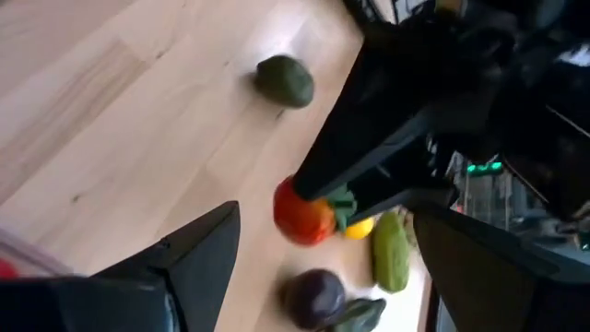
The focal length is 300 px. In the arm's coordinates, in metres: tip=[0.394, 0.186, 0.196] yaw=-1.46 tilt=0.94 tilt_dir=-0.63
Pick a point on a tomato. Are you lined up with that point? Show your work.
Tomato: pixel (302, 214)
Where the gripper would land, going straight down: (303, 220)
Error right in the picture ≈ 0.000 m
Error up in the picture ≈ 0.002 m
Picture right, in the arm's axes = (cos(yaw), sin(yaw)) = (cos(-1.46), sin(-1.46)) = (0.111, -0.994)
Picture up, in the arm's axes = (-sin(yaw), cos(yaw)) = (0.994, 0.111)
Move = error right × picture right + error up × picture up = 0.000 × (0.111, -0.994) + 0.002 × (0.994, 0.111) = (0.002, 0.000) m
Target = tip + move = (0.394, 0.186) + (0.002, 0.000) = (0.396, 0.186) m
Length of the move = √(0.002² + 0.000²) = 0.002 m
Lined up (within 0.02 m)? 0.002 < 0.02, so yes
